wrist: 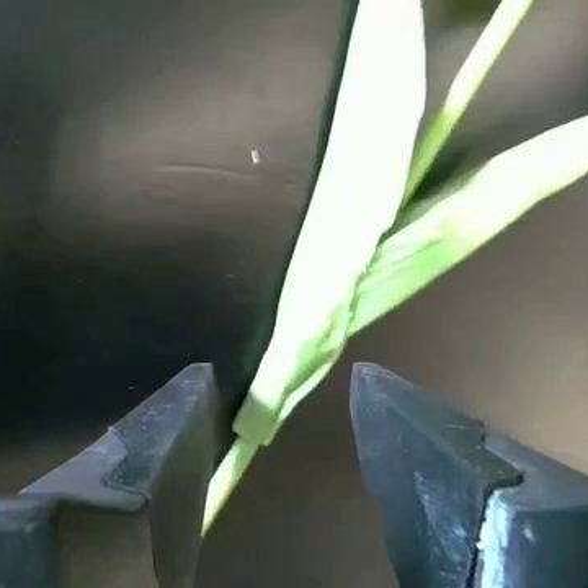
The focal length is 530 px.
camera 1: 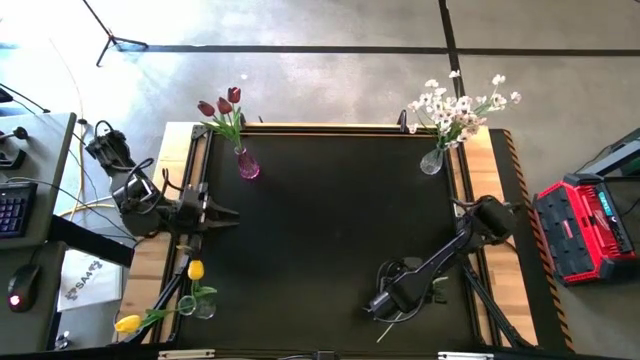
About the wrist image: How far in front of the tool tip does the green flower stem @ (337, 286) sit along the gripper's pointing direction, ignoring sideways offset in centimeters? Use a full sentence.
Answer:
Moving straight along its axis, the tool tip reaches the level of the green flower stem @ (337, 286) after 0.7 centimeters.
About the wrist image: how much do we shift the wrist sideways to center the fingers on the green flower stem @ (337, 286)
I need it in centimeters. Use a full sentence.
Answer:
Relative to the jaws, the side-to-side position of the green flower stem @ (337, 286) is 0.9 centimeters to the right.
